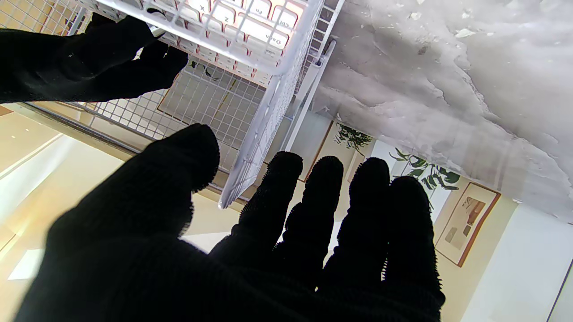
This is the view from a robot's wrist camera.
Any idea how far the spot at pixel (x=532, y=99) is from the spot at pixel (x=40, y=218)? I need it in cm. Just the number.
=> 74.0
30 centimetres: is the spot at pixel (x=493, y=270) farther than that from the camera? Write 1 for yes and 0 for no.
=> 1
Which one is less deep in the scene, the spot at pixel (x=543, y=120) or the spot at pixel (x=533, y=307)?
=> spot at pixel (x=543, y=120)
The spot at pixel (x=493, y=270) and the spot at pixel (x=557, y=248): distance? I need it in cm. Just the number.
=> 11.4
What's the distance between the spot at pixel (x=543, y=120) and the spot at pixel (x=533, y=307)? I need it in cm. Just the number.
=> 43.8
Which of the two, the spot at pixel (x=532, y=99) or the spot at pixel (x=557, y=248), is further from the camera?
=> spot at pixel (x=557, y=248)
Depth reading at the spot at pixel (x=40, y=218)? I need it in cm. Just the number.
=> 47.0
What's the distance to the spot at pixel (x=62, y=184) from the camera position? I need it in cm. Just the number.
=> 48.5
